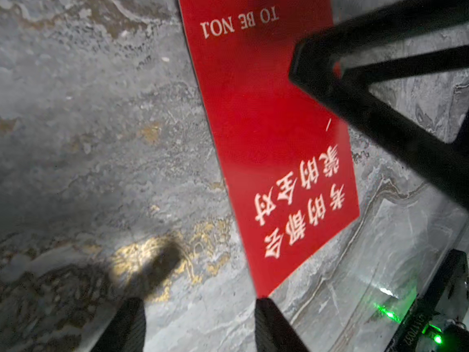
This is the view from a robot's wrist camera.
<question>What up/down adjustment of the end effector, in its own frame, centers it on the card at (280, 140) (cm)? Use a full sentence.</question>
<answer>The up/down offset of the card at (280, 140) from the tool axis, in the gripper's frame, is 3.2 centimetres up.</answer>
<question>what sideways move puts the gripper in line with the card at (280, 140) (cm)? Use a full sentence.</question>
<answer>Measured left/right from the fingertips, the card at (280, 140) sits 4.1 centimetres to the right.</answer>
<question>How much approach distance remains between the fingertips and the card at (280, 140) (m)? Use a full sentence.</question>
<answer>To be level with the card at (280, 140), the gripper must still advance 0.072 metres.</answer>
